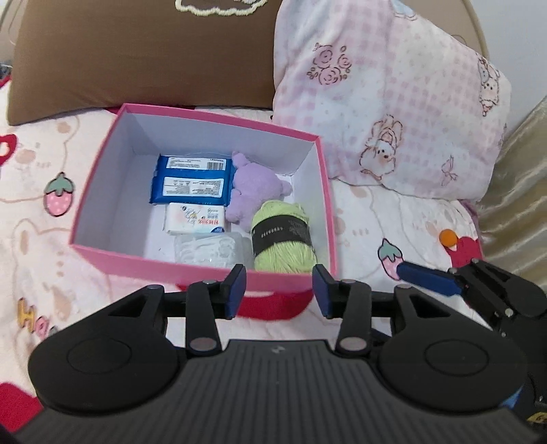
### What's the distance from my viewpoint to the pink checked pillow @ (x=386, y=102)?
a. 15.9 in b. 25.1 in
a. 15.9 in

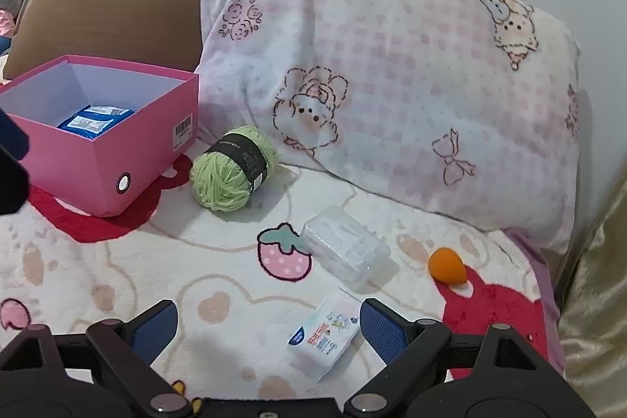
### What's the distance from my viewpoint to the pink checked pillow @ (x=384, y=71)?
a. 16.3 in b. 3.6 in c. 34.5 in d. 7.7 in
a. 16.3 in

